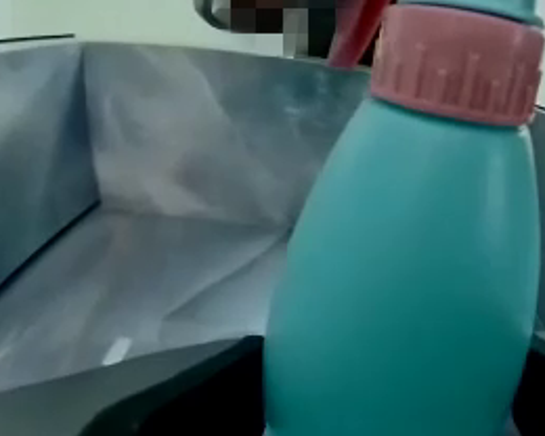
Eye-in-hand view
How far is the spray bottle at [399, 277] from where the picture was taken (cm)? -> 5.1 centimeters.
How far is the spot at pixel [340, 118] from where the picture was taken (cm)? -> 21.1 centimeters.
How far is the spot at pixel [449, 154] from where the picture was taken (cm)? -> 4.5 centimeters.
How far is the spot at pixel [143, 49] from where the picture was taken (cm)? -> 21.5 centimeters.
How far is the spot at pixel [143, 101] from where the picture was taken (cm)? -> 23.5 centimeters.
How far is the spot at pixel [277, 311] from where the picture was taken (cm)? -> 7.4 centimeters.
